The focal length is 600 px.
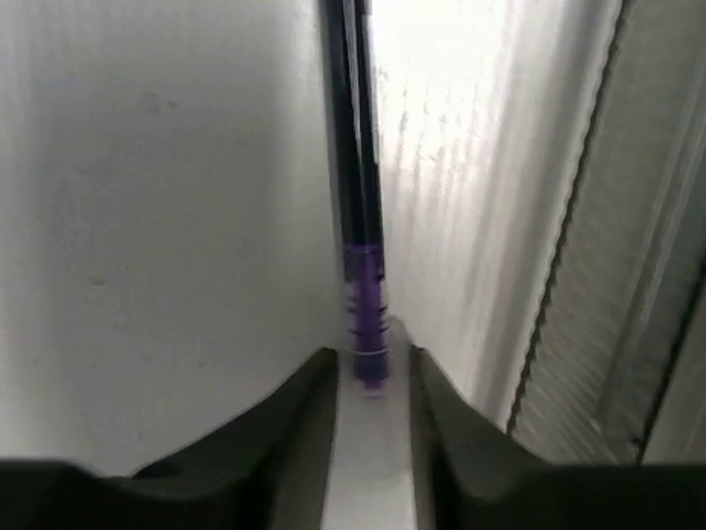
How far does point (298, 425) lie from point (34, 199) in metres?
0.078

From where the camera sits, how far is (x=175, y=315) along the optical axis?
0.464 feet

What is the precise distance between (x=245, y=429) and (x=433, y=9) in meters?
0.094

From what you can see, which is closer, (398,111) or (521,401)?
(398,111)

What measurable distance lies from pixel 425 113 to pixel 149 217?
0.214 ft

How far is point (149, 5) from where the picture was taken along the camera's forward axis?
122mm

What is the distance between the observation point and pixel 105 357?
0.468ft

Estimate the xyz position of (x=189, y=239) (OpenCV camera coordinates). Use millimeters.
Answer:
(-37, -6, 137)

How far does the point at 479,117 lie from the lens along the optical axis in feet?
0.444

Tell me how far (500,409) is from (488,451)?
84 mm

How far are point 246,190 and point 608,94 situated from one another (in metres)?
0.085

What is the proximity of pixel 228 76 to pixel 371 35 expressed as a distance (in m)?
0.031

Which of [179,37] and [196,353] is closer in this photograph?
[179,37]

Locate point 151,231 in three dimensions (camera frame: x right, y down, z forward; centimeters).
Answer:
(-4.4, -0.7, 13.5)

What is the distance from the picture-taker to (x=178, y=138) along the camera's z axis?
130 millimetres

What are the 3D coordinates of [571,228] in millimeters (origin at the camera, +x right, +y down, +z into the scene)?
(54, -9, 143)

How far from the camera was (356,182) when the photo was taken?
134 millimetres

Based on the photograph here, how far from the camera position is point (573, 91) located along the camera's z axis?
0.446 feet

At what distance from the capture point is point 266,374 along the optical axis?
0.149 metres

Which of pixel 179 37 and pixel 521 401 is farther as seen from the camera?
pixel 521 401

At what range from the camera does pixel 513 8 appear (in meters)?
0.129
